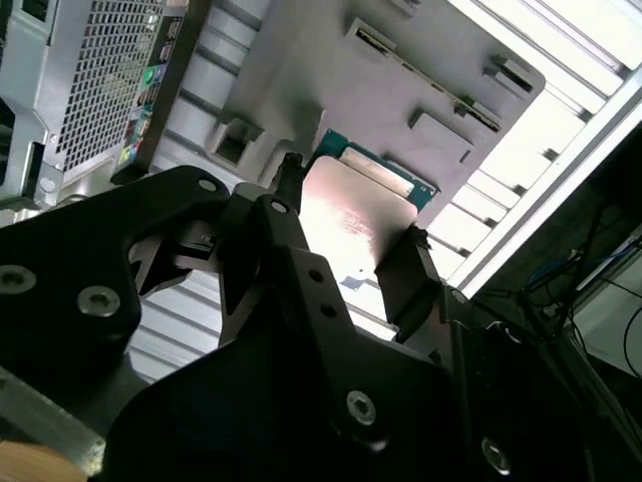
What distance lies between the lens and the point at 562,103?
0.331 meters

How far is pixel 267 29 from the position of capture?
1.020 ft

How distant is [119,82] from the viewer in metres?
0.254

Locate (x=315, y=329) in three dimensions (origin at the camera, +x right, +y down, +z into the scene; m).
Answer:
(-0.001, 0.016, 0.071)

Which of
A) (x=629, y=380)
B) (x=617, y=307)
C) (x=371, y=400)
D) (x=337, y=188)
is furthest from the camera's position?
(x=629, y=380)

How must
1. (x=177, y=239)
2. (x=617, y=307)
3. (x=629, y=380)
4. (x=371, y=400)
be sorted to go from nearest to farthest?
(x=371, y=400), (x=177, y=239), (x=617, y=307), (x=629, y=380)

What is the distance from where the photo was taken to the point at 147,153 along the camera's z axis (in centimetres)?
35.0

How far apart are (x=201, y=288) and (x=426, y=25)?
33.6 cm

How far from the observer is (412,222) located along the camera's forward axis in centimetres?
14.6

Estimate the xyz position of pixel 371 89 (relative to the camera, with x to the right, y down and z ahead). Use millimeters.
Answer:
(43, -123, 327)

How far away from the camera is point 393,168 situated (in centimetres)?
14.1

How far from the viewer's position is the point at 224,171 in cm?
37.3

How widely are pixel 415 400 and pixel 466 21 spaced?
312 mm

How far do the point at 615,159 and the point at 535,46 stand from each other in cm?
113.0

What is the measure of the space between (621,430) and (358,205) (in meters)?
1.263

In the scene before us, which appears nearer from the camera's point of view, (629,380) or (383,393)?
(383,393)

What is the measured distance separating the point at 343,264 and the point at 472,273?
304 mm

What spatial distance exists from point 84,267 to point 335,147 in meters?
0.090

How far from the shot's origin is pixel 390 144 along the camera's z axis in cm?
34.8

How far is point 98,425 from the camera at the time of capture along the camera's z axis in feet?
0.184

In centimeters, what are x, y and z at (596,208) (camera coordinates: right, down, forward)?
(87.1, -9.6, 123.8)

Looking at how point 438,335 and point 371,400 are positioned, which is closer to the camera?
point 371,400

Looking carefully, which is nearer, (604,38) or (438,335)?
(438,335)
